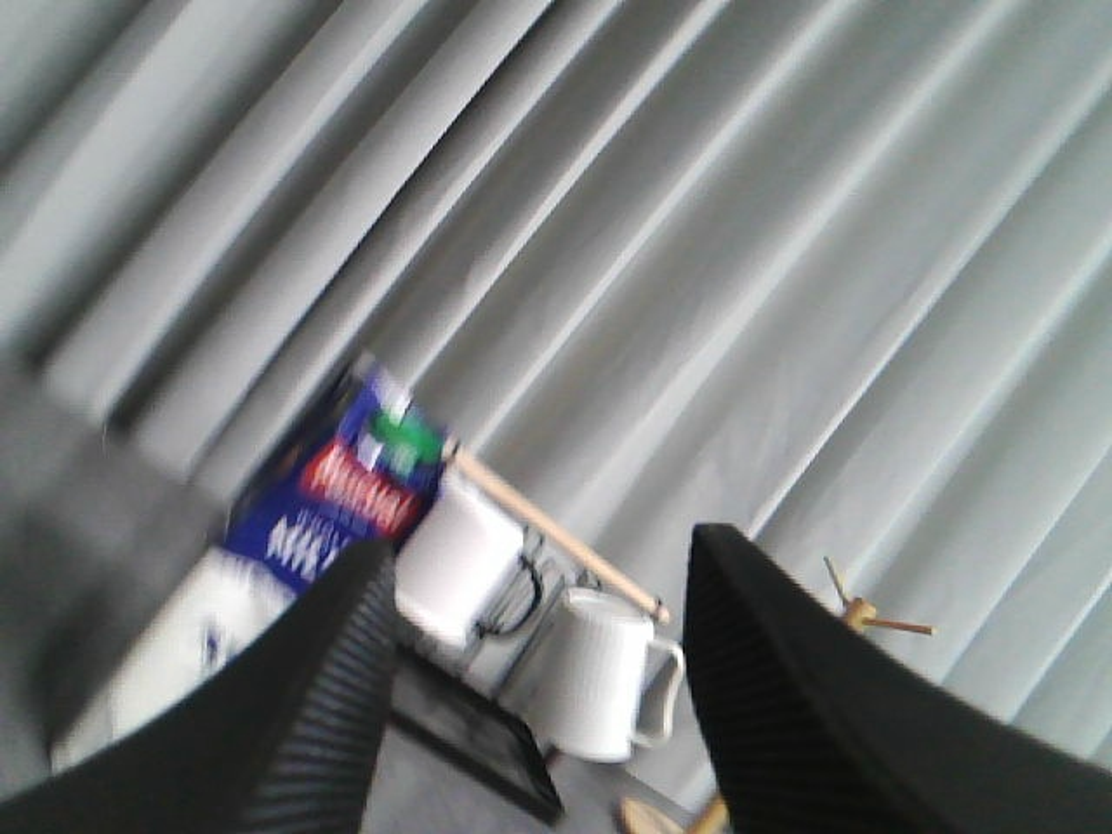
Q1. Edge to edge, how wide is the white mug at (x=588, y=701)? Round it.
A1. 4 in

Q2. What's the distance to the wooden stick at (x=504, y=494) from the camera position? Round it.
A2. 27 in

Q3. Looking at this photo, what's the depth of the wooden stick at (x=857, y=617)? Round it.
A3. 31 in

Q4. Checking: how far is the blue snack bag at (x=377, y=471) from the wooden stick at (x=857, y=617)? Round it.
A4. 22 in

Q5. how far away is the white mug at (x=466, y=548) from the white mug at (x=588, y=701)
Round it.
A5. 6 in

